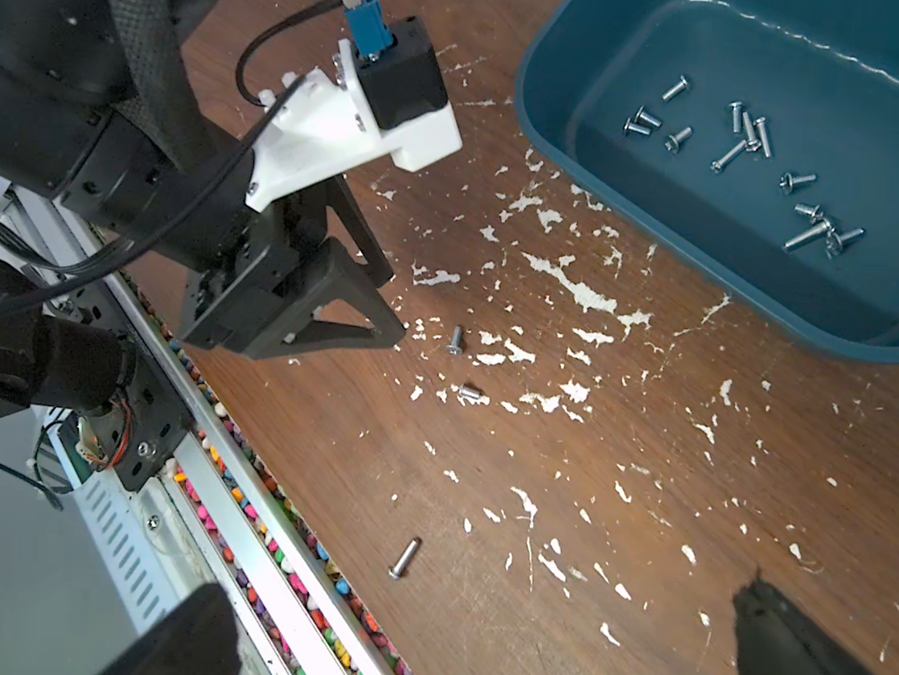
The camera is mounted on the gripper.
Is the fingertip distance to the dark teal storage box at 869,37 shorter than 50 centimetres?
Yes.
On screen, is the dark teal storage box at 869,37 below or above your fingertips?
Above.
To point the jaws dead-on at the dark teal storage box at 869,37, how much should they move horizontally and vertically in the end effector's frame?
Right 20.3 centimetres and up 8.1 centimetres.
